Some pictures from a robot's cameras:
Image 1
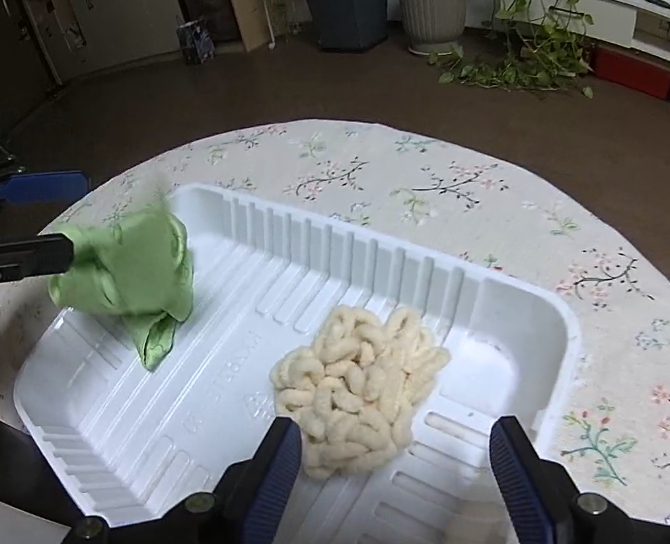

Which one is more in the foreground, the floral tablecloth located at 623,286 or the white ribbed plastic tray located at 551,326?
The white ribbed plastic tray.
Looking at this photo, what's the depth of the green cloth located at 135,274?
~0.181 m.
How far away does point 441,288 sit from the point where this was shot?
~0.189 m.
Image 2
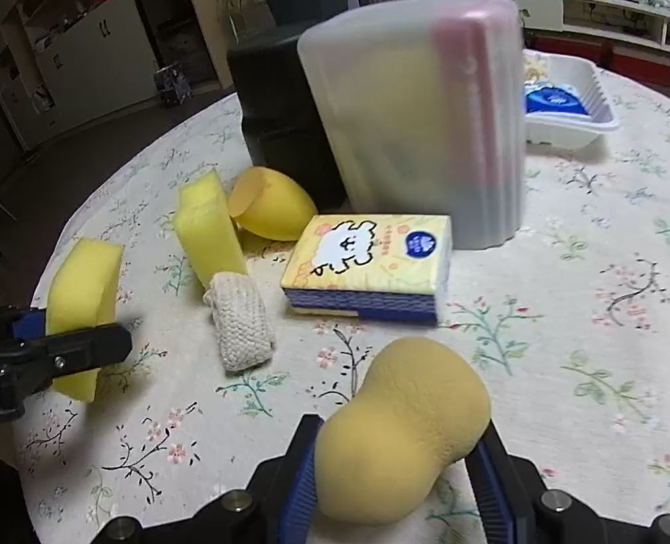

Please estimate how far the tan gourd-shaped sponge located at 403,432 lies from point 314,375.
~0.087 m.
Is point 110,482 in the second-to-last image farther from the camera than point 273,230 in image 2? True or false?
False.
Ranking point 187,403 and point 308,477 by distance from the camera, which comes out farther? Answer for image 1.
Point 187,403.
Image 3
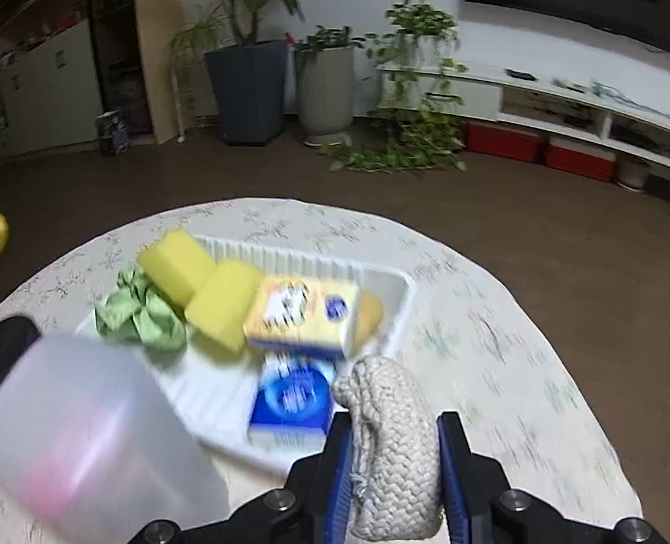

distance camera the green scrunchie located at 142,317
~0.304 m.
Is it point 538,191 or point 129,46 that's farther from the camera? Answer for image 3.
Point 129,46.
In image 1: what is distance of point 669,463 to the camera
~0.121 m.
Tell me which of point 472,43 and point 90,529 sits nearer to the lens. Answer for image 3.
Point 90,529.
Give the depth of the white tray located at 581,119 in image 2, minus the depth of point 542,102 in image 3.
-1.404 m.
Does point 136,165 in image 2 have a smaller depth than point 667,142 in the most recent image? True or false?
True.
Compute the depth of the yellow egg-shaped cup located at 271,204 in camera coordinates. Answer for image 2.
~0.222 m.
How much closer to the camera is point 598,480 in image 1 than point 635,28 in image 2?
1.182 m.
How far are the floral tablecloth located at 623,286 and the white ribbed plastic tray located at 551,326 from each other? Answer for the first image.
~0.075 m.
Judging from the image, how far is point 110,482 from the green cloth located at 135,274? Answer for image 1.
~0.106 m.
